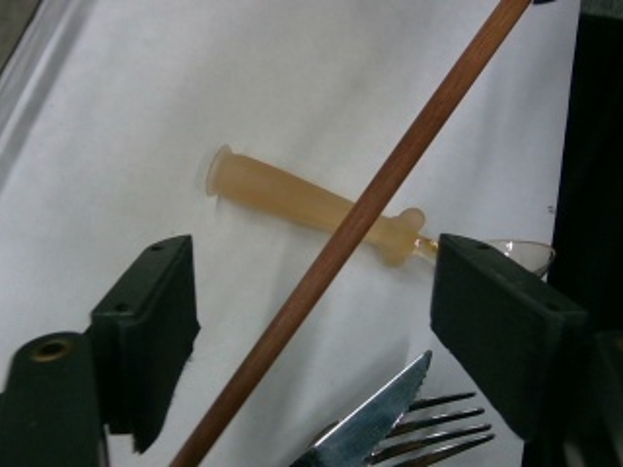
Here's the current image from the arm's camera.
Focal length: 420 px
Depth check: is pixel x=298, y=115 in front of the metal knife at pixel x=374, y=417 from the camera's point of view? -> No
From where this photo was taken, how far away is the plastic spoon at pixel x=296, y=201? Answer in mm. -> About 158 mm
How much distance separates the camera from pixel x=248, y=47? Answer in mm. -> About 190 mm
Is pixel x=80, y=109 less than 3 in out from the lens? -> No
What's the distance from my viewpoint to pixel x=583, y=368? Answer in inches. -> About 3 in
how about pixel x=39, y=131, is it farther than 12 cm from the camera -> Yes
